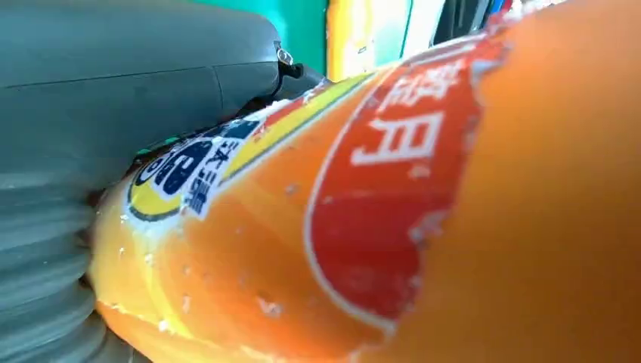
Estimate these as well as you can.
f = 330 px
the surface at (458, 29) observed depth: 101.5 centimeters
